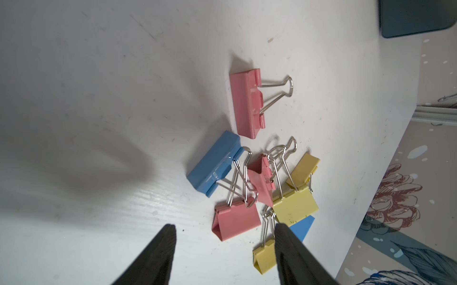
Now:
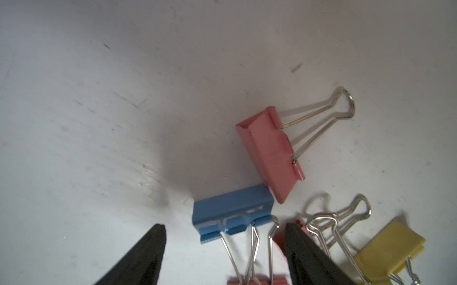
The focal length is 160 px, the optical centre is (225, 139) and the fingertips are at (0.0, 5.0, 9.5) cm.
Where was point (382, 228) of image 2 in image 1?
[300, 159]
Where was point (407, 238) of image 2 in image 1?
[312, 161]
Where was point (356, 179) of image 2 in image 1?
[292, 125]
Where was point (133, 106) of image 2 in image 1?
[149, 36]
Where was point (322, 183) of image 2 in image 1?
[276, 128]
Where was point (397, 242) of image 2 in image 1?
[307, 165]
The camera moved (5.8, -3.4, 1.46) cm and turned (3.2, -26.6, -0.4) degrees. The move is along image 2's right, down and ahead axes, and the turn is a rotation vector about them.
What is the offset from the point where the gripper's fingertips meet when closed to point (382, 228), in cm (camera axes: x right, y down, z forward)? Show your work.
Same point in image 1: (300, 159)
Lens distortion: small
With the camera's turn undone = (300, 159) rotated by (-3.2, 26.6, 0.4) degrees = (429, 181)
Disparity in x = 429 - 382 = 47 px
Pixels from centre = 429 - 225 = 204 px
Depth = (focal length * move right - pixels from centre * move ahead) / disparity = (160 * 5.8 - 204 * 1.46) / 47 = (928 - 297.84) / 47 = 630.16 / 47 = 13.4 cm
Right of the camera ≈ 13.2 cm
Down from the camera ≈ 7.0 cm
Offset = (right, down, depth) - fingertips = (13.2, 7.0, 13.4) - (0.0, 5.0, 9.5) = (13.2, 2.0, 3.9) cm
Between the fingers? no
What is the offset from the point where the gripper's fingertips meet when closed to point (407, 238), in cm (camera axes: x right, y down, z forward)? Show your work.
Same point in image 1: (312, 161)
Lens distortion: small
With the camera's turn undone = (312, 161) rotated by (-3.2, 26.6, 0.4) degrees = (457, 186)
Disparity in y = 186 - 238 = -52 px
Pixels from centre = 186 - 139 = 47 px
Depth = (focal length * move down - pixels from centre * move ahead) / disparity = (160 * (-3.4) - 47 * 1.46) / (-52) = (-544 - 68.62) / (-52) = -612.62 / (-52) = 11.8 cm
Right of the camera ≈ 13.4 cm
Down from the camera ≈ 6.9 cm
Offset = (right, down, depth) - fingertips = (13.4, 6.9, 11.8) - (0.0, 5.0, 9.5) = (13.4, 1.9, 2.3) cm
Between the fingers? no
